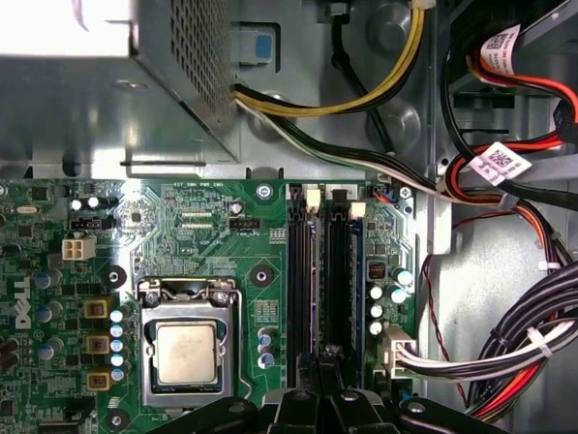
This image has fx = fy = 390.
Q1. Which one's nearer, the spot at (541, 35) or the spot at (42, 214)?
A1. spot at (541, 35)

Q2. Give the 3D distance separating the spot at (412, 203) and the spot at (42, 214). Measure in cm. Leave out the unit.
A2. 19.0

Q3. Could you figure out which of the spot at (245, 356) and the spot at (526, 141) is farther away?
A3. spot at (245, 356)

